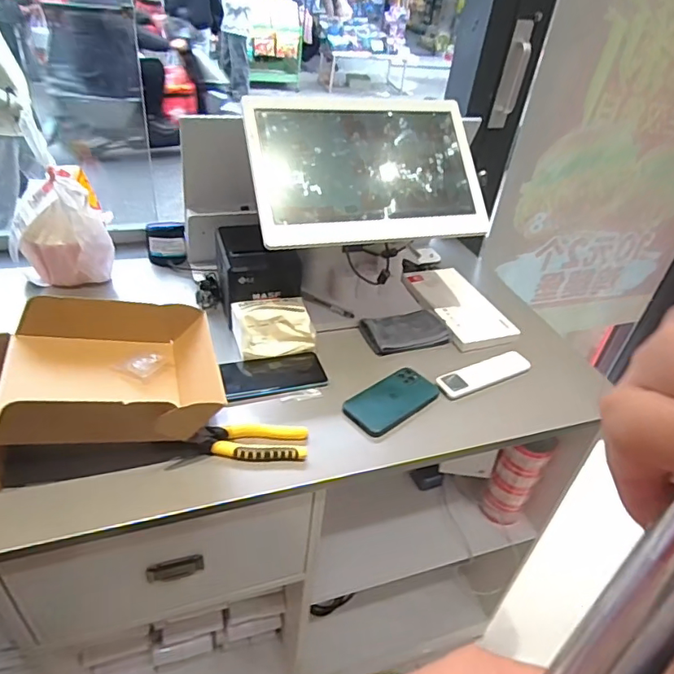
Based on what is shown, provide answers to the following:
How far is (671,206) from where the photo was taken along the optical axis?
1444mm

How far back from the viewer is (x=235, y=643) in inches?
44.17

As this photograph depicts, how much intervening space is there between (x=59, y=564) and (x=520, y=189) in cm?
119.3

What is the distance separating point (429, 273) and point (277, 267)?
1.147ft

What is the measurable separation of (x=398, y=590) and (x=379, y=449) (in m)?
0.649

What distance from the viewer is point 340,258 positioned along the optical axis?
3.006ft

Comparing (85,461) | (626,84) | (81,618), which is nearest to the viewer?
(85,461)

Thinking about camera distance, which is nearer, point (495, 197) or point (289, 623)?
point (289, 623)

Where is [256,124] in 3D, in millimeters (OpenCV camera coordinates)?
(-123, -324, 793)

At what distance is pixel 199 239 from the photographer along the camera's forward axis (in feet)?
3.208

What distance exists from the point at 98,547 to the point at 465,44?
108.2cm

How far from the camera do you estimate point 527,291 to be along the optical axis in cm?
144.1

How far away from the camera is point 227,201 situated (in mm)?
940

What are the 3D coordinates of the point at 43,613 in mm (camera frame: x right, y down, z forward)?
(-382, 360, 676)

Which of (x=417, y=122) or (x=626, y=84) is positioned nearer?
(x=417, y=122)

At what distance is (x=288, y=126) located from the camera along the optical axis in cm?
81.7

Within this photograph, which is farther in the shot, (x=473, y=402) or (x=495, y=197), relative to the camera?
(x=495, y=197)

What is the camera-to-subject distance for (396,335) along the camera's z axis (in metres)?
0.878

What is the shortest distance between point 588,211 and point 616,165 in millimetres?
124

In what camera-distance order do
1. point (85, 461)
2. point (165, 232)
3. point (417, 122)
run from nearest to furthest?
point (85, 461)
point (417, 122)
point (165, 232)

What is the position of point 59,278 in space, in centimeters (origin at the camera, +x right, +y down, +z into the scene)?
(-48.8, -10.2, 91.1)

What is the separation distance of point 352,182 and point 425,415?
14.83 inches

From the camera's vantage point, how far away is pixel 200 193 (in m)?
0.915
